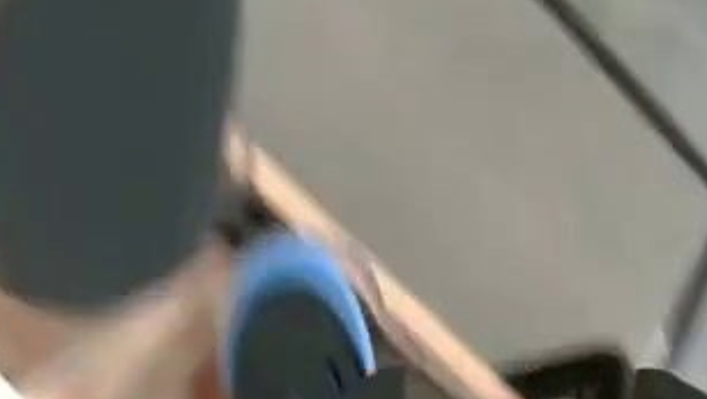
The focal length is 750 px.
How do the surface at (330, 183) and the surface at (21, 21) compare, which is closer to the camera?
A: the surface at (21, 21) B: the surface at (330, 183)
A
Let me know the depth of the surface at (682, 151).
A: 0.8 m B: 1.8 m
B
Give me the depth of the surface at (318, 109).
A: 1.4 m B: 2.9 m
A
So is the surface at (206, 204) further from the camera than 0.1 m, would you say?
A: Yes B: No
A
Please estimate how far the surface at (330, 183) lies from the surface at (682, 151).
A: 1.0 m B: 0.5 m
A
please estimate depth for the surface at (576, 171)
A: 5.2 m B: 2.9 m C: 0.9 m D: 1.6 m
D
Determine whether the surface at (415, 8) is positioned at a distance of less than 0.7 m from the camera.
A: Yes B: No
B
